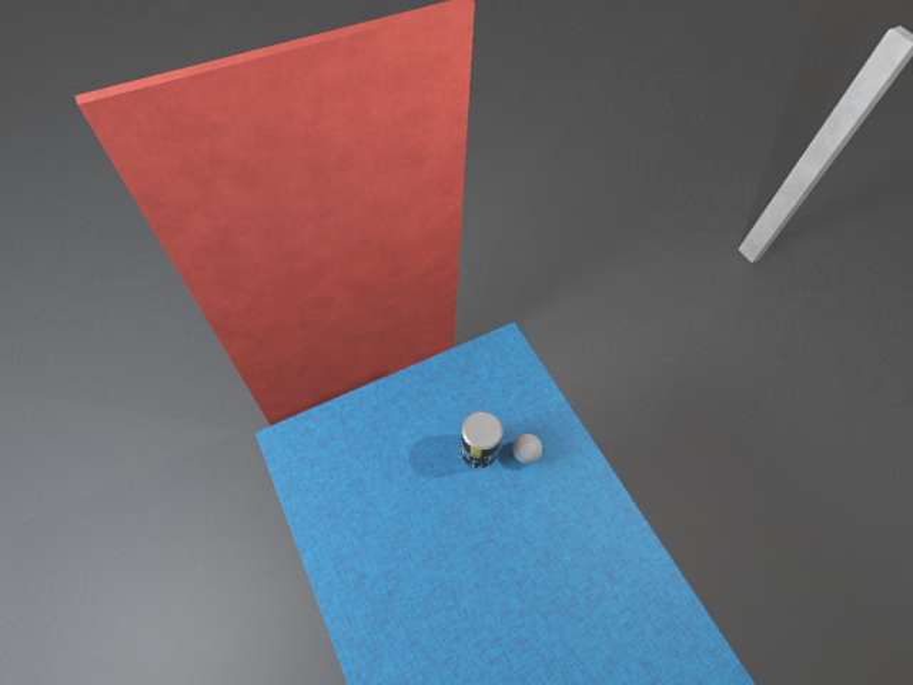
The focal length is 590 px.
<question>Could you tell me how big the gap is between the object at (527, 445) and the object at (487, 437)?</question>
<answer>1 in.</answer>
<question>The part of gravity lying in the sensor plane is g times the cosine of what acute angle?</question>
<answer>59 deg.</answer>
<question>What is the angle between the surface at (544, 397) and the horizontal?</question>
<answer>0 deg.</answer>
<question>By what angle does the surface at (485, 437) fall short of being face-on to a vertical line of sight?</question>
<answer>1 deg.</answer>
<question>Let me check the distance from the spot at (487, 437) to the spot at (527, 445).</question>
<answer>4 in.</answer>
